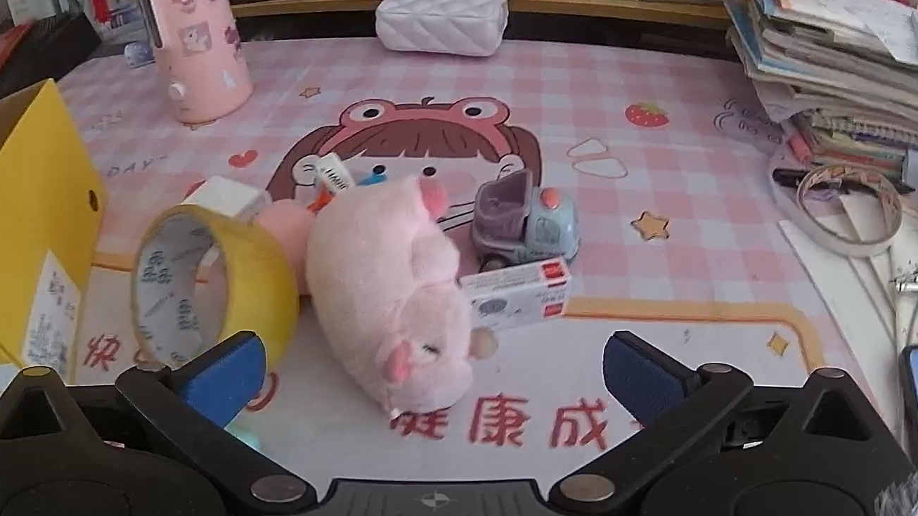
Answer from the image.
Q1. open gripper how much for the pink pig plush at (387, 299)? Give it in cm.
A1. About 6.5cm, judging by the image.

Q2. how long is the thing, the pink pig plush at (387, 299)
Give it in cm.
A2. around 10.1cm

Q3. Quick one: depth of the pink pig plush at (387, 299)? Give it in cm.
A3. About 20.8cm.

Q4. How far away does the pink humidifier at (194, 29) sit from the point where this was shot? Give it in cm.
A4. That's 39.2cm.

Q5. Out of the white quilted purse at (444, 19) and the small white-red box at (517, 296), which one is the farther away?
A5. The white quilted purse, I'd say.

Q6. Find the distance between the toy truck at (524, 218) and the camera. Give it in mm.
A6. It's about 267mm away.

